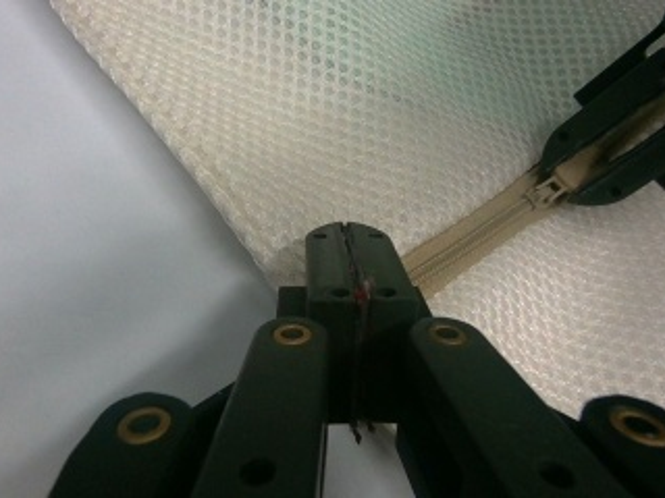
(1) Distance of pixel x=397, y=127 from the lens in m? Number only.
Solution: 0.134
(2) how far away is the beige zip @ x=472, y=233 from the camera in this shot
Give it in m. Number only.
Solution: 0.120
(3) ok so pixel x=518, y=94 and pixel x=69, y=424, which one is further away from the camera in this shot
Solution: pixel x=518, y=94
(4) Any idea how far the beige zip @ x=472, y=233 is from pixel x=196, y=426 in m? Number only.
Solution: 0.086
